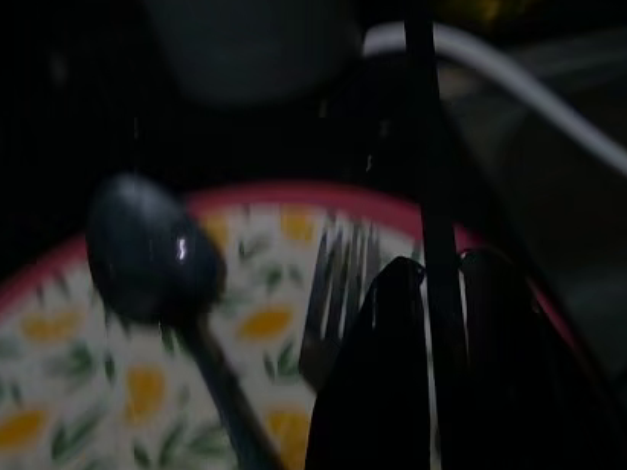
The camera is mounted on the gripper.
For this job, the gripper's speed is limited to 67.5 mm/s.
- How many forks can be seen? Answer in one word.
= One
- How far apart are the dark spoon @ (154, 257) and the fork @ (336, 299) in real space, point to point in centimetres?
= 6.3
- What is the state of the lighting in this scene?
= Very dim
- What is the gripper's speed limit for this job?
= The gripper's speed limit is 67.5 mm/s.
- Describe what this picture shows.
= A dimly lit view shows a spoon and a fork on a patterned plate with a pinkish-red rim, with black gripper fingers in front.
